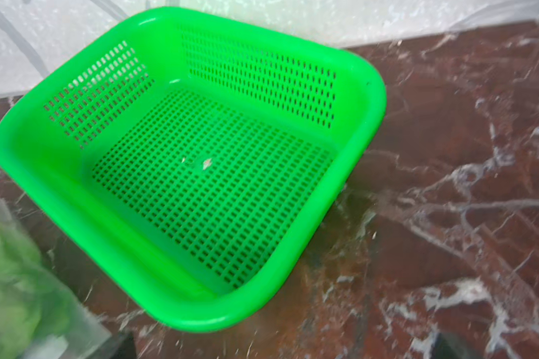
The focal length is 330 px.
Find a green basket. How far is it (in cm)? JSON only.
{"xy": [188, 143], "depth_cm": 42.6}
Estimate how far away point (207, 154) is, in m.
0.410
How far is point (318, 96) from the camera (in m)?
0.366
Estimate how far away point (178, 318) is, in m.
0.212
